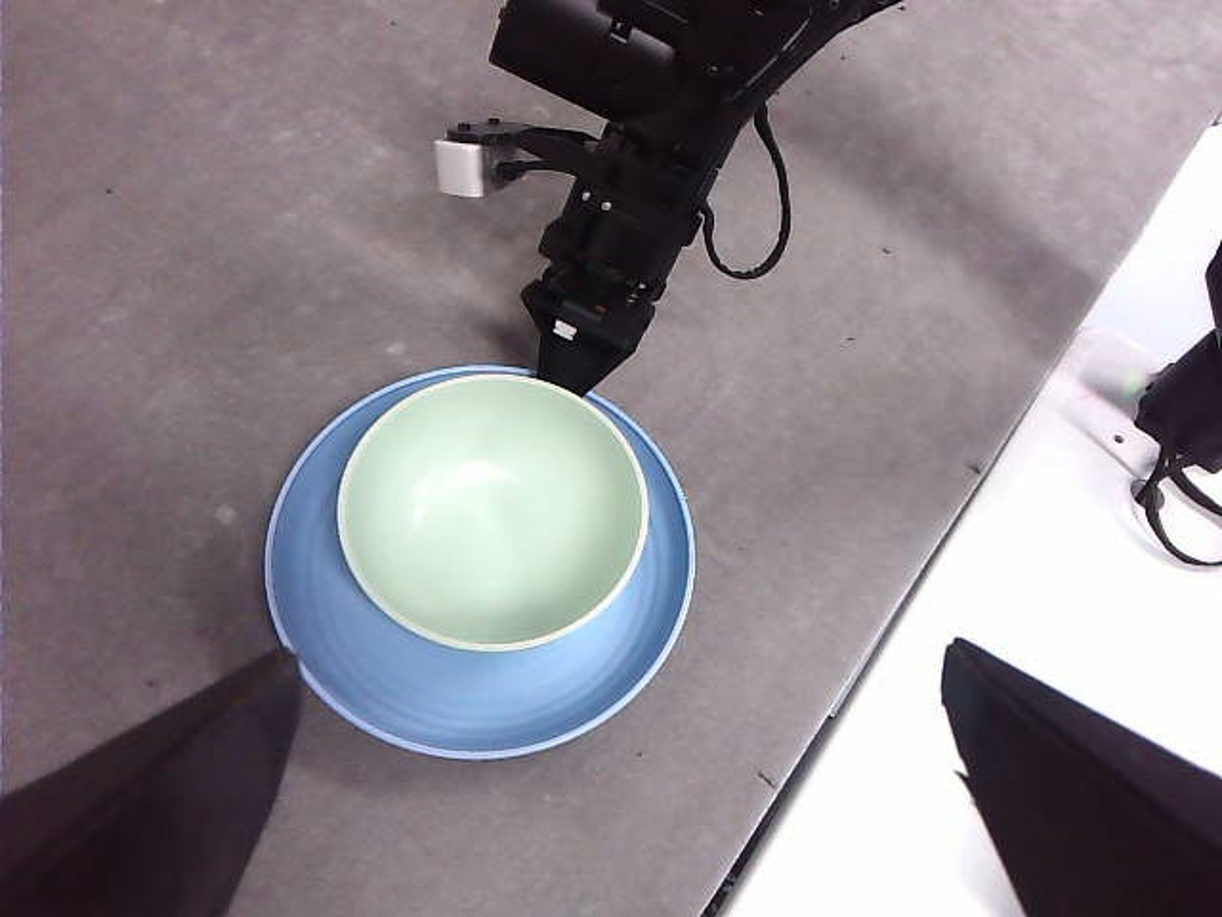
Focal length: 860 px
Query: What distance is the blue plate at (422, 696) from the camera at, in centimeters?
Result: 37.2 cm.
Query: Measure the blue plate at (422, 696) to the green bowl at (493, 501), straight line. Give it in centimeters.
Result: 10.0 cm.
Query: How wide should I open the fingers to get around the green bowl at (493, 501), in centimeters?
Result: 13.7 cm.
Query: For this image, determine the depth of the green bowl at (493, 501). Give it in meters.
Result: 0.428 m.
